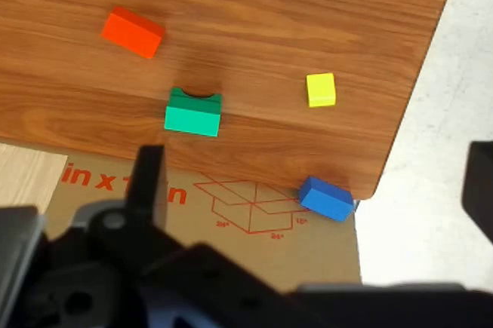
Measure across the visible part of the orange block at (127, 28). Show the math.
True span ≈ 6.1 cm
Endpoints: (108, 19), (158, 44)
Apparent span = √((158 − 108)² + (44 − 19)²) = 56 px
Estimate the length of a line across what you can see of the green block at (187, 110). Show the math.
True span ≈ 5.9 cm
Endpoints: (166, 107), (220, 116)
Apparent span = √((220 − 166)² + (116 − 107)²) = 55 px
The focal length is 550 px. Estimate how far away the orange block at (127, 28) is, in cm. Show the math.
Depth = focal length × true span / apparent span = 550 × 6.1 / 56 = 59.9 cm
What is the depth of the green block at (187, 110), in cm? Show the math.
Depth = focal length × true span / apparent span = 550 × 5.9 / 55 = 59.0 cm
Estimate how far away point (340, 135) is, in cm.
66.1
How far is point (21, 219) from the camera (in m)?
0.110
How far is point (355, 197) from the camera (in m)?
0.696
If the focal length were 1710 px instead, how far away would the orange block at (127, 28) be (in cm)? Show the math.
Depth = focal length × true span / apparent span = 1710 × 6.1 / 56 = 186.3 cm
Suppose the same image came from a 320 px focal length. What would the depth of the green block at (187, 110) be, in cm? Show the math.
Depth = focal length × true span / apparent span = 320 × 5.9 / 55 = 34.3 cm
